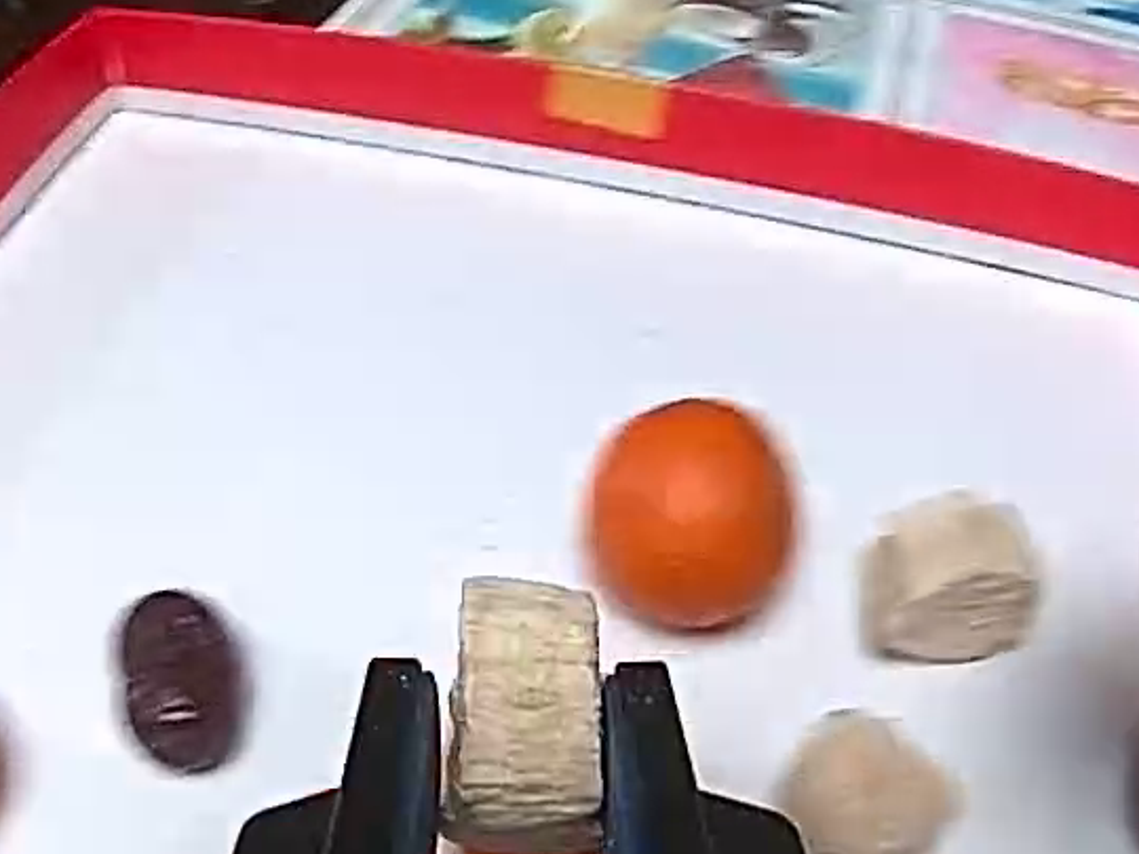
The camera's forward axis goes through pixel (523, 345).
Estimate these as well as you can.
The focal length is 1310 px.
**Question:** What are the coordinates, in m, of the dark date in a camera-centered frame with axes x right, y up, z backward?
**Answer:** -0.047, -0.045, -0.174

